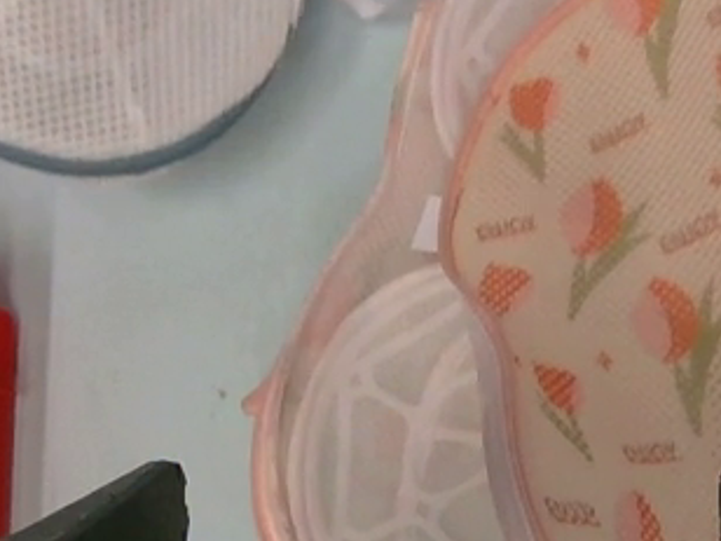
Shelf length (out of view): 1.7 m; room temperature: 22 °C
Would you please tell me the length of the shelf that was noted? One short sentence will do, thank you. The shelf is noted as 1.7 m long.
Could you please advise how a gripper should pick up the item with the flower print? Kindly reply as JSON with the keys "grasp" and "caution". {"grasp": "Pinch the piped edge gently and lift slowly", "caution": "The mesh looks soft, so avoid snagging or stretching it"}
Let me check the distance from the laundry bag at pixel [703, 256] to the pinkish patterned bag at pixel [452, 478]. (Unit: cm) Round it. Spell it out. Twelve centimetres
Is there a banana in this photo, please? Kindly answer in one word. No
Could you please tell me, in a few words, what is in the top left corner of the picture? A white mesh item with grey-blue edging
